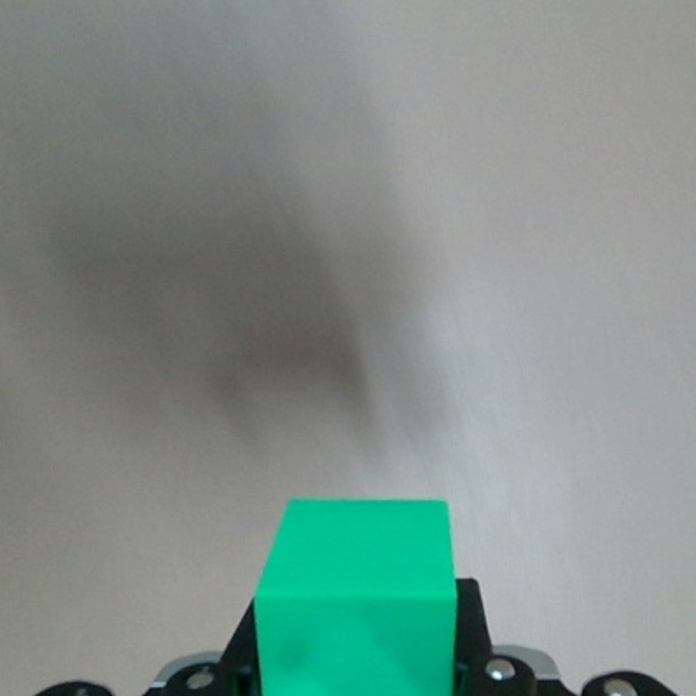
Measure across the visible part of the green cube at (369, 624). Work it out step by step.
True size: about 3.5 cm
Edge pixels: (256, 624), (455, 624)
Size in the image = 455 - 256 = 199 px
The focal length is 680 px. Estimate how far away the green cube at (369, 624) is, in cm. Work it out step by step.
Depth = focal length * true size / size in the image = 680 * 3.5 / 199 = 12.0 cm
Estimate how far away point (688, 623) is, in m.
0.27
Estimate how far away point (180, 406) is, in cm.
24.8
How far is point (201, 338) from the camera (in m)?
0.25
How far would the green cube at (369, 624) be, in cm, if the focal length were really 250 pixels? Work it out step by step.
Depth = focal length * true size / size in the image = 250 * 3.5 / 199 = 4.4 cm
